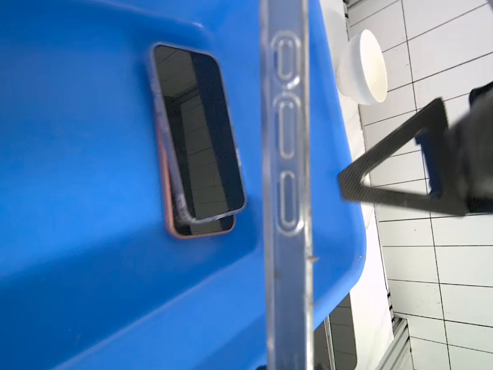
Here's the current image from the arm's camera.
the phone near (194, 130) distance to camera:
10 in
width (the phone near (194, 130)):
3 in
